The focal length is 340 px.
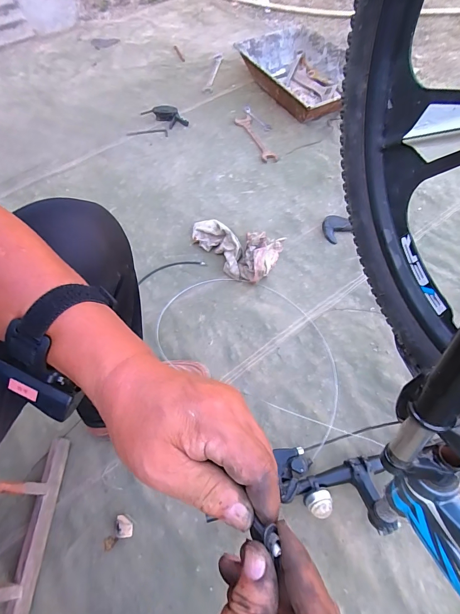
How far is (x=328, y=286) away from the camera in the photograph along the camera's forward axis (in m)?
0.826

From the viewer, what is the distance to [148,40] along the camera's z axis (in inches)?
57.91

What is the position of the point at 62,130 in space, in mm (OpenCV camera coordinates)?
(-600, -632, 1204)

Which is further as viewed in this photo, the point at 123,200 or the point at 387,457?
the point at 123,200

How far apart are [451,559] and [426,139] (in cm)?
47.2

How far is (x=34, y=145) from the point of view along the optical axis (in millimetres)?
1179

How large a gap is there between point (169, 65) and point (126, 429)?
1.560 metres

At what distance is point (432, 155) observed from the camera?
301 mm

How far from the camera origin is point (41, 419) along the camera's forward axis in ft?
2.315

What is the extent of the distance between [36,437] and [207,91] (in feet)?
4.029

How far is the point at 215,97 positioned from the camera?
1207 millimetres

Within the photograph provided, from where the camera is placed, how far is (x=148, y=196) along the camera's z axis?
3.295ft

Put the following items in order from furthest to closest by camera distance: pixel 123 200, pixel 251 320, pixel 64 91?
pixel 64 91
pixel 123 200
pixel 251 320

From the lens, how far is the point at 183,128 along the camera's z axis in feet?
3.797

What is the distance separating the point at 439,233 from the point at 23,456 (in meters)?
1.103

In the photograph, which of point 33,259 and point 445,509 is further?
point 445,509

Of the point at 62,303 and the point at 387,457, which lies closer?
the point at 62,303

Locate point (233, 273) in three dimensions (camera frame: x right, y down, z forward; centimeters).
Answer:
(0.8, -8.4, 85.2)

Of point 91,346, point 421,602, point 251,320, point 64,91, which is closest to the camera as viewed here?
point 91,346

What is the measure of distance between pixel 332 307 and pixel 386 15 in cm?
57.3

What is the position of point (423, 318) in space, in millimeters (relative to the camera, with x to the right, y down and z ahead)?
(203, 12, 354)

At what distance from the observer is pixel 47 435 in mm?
694

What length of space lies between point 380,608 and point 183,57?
1.778 meters
